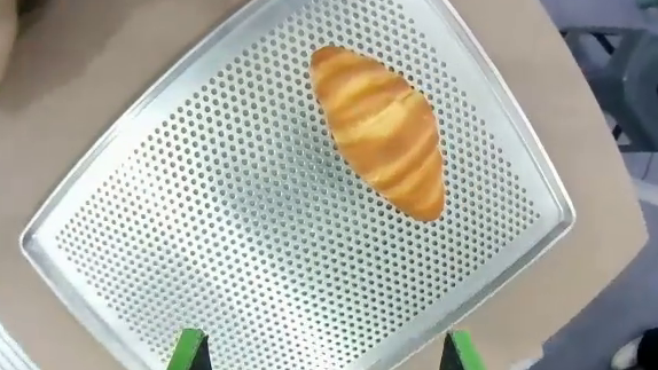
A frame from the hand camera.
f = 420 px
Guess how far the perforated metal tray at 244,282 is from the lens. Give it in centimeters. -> around 33.2 centimeters
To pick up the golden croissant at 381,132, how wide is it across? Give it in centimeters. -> around 7.0 centimeters
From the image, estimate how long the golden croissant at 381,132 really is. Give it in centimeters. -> around 13.1 centimeters
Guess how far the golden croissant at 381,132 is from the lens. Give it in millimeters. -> around 258 millimeters
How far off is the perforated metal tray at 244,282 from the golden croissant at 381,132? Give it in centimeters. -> around 16.4 centimeters
